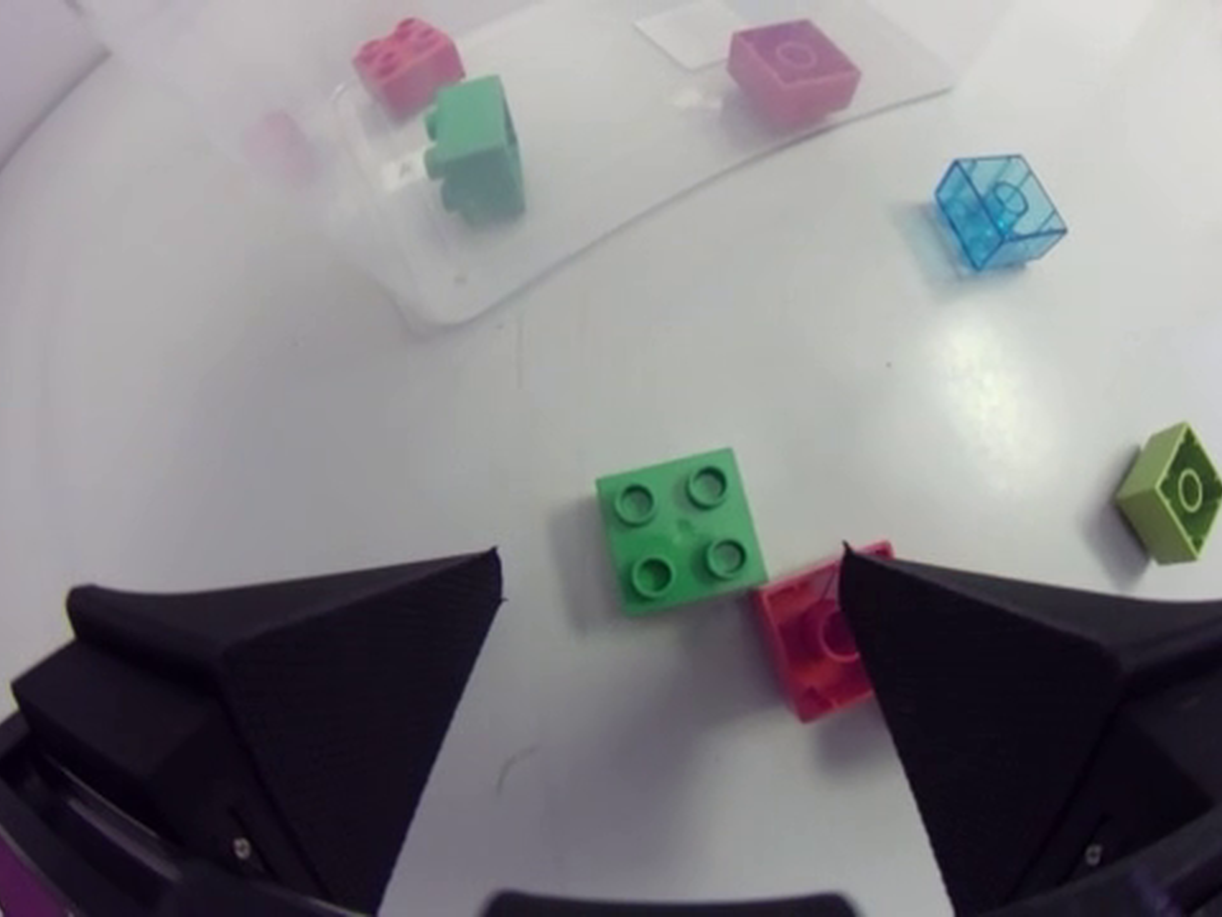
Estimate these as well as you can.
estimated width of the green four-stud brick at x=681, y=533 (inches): 1.2
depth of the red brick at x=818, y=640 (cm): 11.3
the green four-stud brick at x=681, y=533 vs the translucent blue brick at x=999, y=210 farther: translucent blue brick
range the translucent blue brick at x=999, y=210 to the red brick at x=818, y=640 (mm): 134
